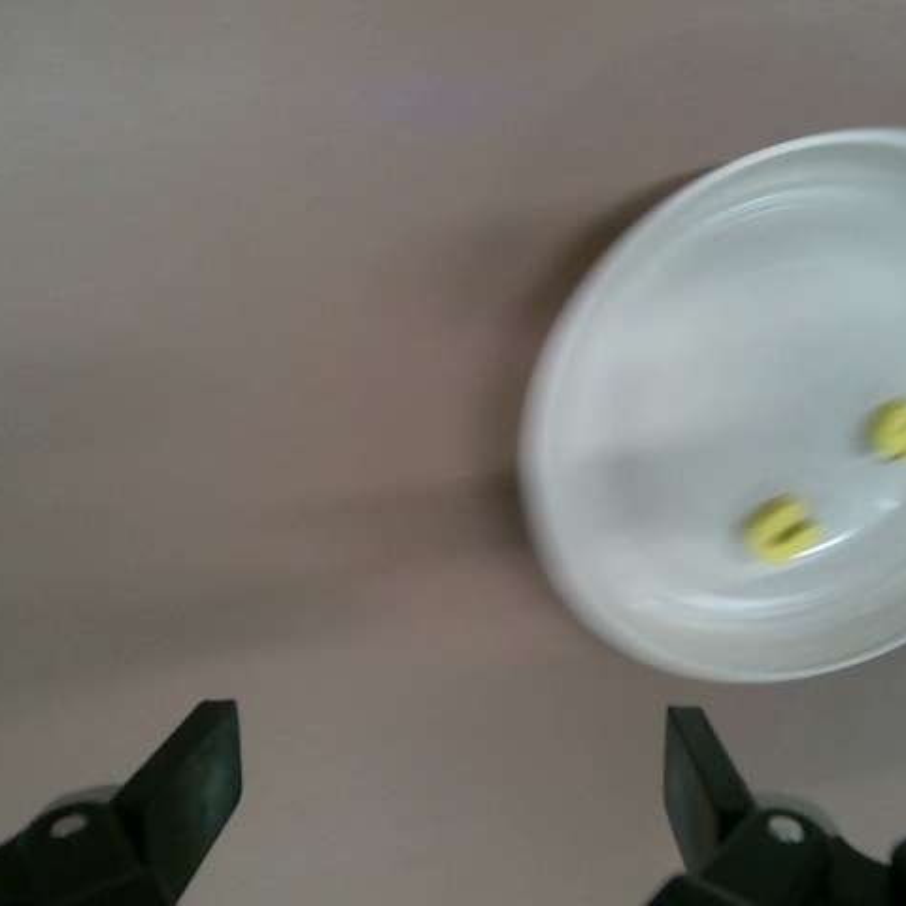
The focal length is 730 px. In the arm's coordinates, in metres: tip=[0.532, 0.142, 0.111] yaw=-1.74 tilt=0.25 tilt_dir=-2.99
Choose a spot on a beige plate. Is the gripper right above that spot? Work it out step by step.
Beige plate: pixel (806, 395)
Spot straight below the gripper: (449, 509)
Error right in the picture ≈ 0.130 m
Error up in the picture ≈ 0.042 m
Picture right, in the arm's axes = (cos(yaw), sin(yaw)) = (cos(-1.74), sin(-1.74)) = (-0.168, -0.986)
Picture up, in the arm's axes = (-sin(yaw), cos(yaw)) = (0.986, -0.168)
Move = error right × picture right + error up × picture up = 0.130 × (-0.168, -0.986) + 0.042 × (0.986, -0.168) = (0.020, -0.135) m
Target = tip + move = (0.532, 0.142) + (0.020, -0.135) = (0.552, 0.007) m
Distance to move = √(0.020² + (-0.135)²) = 0.136 m
Lined up (within 0.02 m)? 0.136 ≥ 0.02, so no
